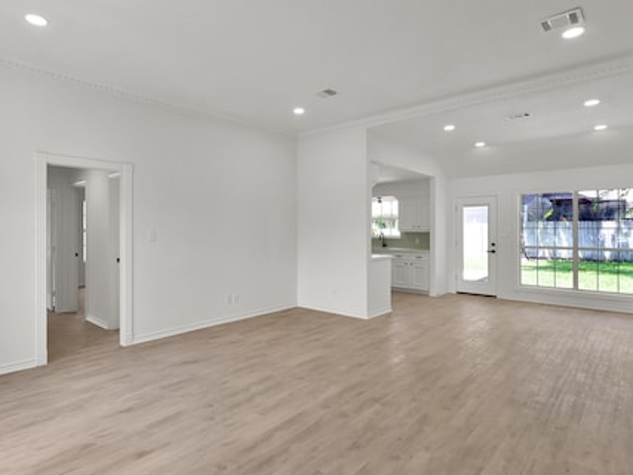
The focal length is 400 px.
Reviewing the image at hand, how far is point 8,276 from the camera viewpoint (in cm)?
377

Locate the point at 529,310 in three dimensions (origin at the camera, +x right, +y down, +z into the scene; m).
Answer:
(3.50, 1.20, 6.68)

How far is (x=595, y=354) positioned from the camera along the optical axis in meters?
4.44

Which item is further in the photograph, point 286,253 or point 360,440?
point 286,253

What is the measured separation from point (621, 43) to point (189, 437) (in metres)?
4.56

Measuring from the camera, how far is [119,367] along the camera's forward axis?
3.96 m

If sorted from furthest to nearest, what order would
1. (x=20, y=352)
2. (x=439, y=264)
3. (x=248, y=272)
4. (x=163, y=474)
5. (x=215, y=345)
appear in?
(x=439, y=264) > (x=248, y=272) > (x=215, y=345) > (x=20, y=352) > (x=163, y=474)

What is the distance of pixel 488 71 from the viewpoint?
4022 millimetres

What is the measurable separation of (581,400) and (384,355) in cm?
175

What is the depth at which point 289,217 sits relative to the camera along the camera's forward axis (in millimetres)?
6745

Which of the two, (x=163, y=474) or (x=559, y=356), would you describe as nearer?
(x=163, y=474)

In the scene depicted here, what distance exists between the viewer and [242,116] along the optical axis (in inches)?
224

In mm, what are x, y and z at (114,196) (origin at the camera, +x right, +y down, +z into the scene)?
(-2686, -545, 5328)

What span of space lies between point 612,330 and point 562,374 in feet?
7.72

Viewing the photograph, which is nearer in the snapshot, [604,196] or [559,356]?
[559,356]

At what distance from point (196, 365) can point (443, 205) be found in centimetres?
606

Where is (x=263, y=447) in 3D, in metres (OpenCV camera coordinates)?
(-0.33, 1.30, 2.53)

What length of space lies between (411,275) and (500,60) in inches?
213

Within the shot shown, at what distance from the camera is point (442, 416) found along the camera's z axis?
9.67 feet

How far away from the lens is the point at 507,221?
779 cm

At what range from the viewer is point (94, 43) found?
3.43 meters

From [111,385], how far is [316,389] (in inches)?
70.2

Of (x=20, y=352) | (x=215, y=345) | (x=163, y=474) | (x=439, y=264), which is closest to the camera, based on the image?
(x=163, y=474)
